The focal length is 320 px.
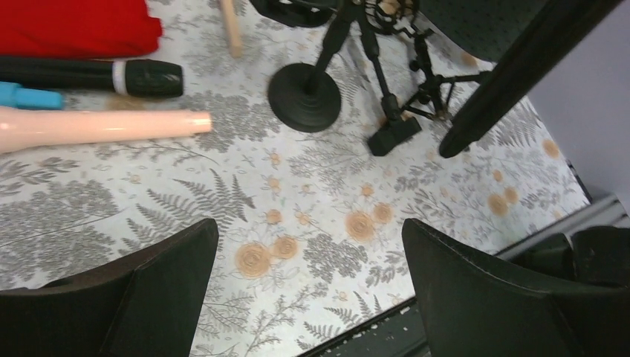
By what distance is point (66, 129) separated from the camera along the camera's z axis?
1.038ft

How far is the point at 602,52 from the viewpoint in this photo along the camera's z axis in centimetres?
59.5

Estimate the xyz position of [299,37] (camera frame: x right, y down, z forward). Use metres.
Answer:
(-0.028, -0.227, 0.501)

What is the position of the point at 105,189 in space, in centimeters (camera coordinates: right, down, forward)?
(-22.6, 0.8, 33.8)

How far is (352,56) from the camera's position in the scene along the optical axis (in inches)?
20.70

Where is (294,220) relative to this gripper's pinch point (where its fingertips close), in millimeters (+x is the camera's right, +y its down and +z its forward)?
(-25, 29, 247)

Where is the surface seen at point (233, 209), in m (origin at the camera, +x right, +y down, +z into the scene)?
(-0.098, 0.032, 0.377)

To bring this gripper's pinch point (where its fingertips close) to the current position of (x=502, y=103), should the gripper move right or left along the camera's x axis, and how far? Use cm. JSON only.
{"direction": "right", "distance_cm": 14.3}

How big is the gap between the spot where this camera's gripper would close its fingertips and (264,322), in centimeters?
24.3

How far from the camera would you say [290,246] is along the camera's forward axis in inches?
15.11

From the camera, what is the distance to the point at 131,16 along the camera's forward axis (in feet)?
1.253

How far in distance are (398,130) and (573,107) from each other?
46.4 cm

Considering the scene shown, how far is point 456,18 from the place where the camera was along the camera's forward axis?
1.800ft

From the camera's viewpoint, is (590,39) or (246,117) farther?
(590,39)

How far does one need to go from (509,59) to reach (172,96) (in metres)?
0.345

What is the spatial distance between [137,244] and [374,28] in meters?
0.495

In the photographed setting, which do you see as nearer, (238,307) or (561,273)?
(238,307)

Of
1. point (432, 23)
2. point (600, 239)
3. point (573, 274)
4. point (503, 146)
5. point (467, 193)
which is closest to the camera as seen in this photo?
point (600, 239)

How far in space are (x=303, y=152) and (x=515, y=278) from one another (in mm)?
370

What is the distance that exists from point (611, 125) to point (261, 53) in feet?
2.205

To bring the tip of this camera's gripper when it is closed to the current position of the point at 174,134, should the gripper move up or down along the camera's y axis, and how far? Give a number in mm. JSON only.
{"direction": "up", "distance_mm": 73}

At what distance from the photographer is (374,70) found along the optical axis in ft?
1.602

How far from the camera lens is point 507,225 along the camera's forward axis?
0.513 meters

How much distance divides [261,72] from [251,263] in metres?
0.266

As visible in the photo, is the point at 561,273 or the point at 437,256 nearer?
the point at 437,256

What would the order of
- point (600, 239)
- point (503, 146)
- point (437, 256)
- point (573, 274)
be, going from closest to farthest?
point (437, 256) → point (600, 239) → point (573, 274) → point (503, 146)

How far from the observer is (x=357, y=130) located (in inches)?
18.78
